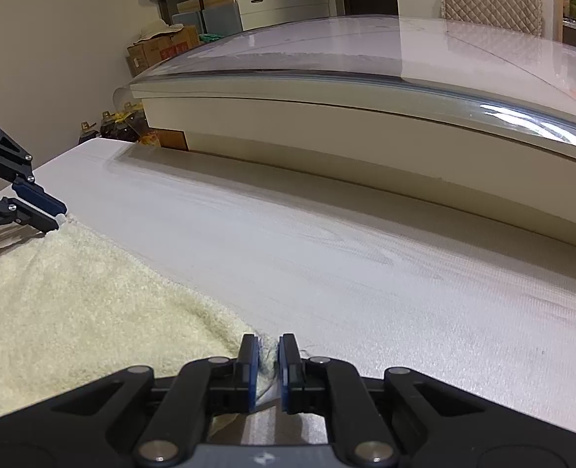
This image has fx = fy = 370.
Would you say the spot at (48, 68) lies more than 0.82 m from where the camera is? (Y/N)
Y
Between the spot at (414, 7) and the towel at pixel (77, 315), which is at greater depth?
the spot at (414, 7)
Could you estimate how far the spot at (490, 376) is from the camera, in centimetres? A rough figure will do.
about 15 cm
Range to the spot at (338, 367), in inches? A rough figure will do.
about 4 in
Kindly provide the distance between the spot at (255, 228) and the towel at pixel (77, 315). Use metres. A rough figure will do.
about 0.14 m
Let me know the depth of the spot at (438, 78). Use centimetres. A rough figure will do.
about 24 cm
